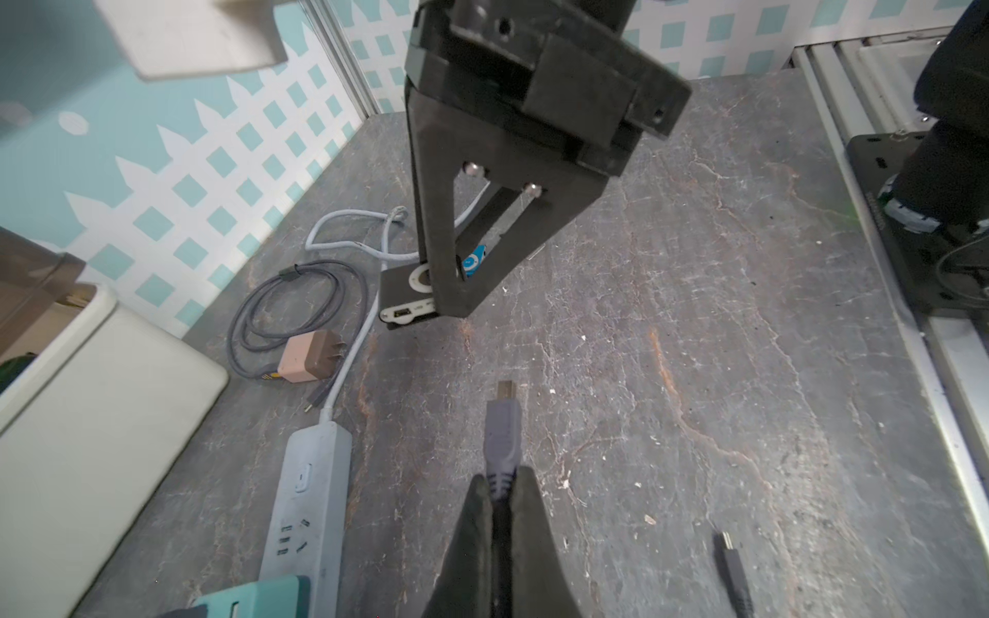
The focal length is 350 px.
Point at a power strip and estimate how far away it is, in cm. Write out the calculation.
Pixel: (304, 544)
Opposite edges: (272, 515), (344, 522)
Size in pixels = √((344 − 272)² + (522 − 515)²) = 72 px
True size ≈ 5.0 cm
Depth = focal length × true size / size in pixels = 350 × 5.0 / 72 = 24.3 cm
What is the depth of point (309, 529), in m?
0.238
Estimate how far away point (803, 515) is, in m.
0.203
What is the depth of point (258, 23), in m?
0.086
